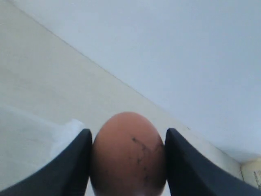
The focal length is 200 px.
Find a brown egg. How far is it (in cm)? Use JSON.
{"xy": [128, 157], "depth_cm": 9.4}
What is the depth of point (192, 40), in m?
0.468
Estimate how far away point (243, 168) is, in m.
0.976
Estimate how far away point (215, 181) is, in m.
0.068
